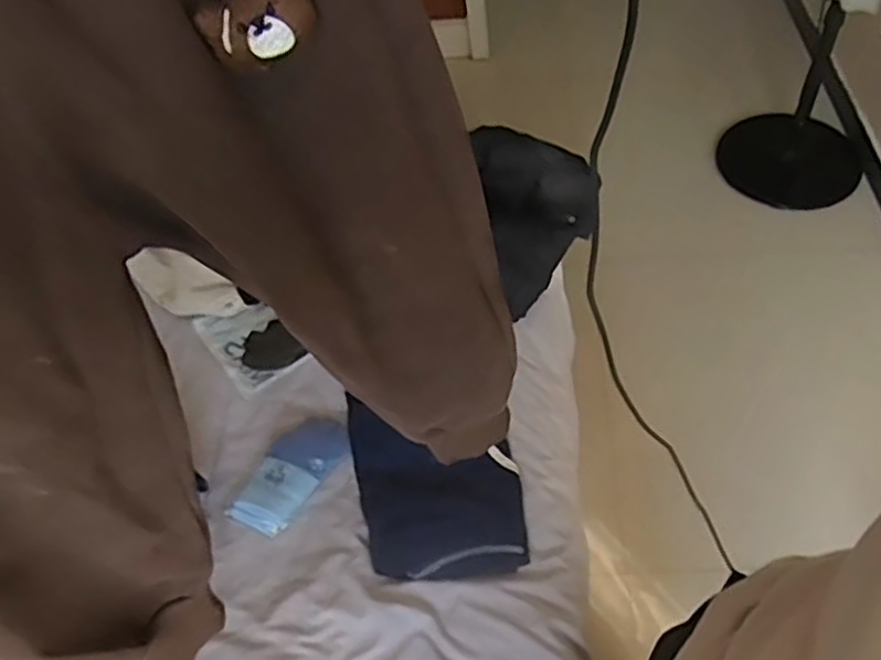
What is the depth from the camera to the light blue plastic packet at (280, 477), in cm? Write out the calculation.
Edges: (337, 419), (247, 526)
True size across the view ≈ 17.9 cm
Apparent size = √((337 - 247)² + (526 - 419)²) = 140 px
Focal length ≈ 730 px
Distance from the camera = focal length · true size / apparent size = 730 · 17.9 / 140 = 93.3 cm
